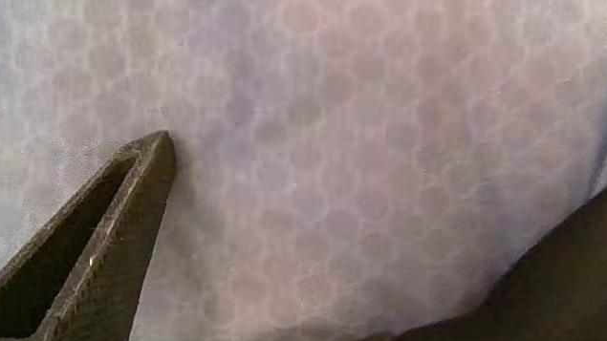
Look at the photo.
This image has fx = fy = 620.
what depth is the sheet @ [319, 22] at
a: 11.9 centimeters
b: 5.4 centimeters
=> a: 11.9 centimeters
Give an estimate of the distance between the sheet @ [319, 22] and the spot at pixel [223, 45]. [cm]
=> 1.9 centimeters
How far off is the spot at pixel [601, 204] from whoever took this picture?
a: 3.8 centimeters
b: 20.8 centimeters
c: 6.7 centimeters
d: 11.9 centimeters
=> d: 11.9 centimeters
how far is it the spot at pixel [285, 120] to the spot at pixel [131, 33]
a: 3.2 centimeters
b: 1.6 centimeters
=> a: 3.2 centimeters
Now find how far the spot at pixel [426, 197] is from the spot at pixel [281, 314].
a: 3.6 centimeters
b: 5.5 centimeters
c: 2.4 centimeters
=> a: 3.6 centimeters
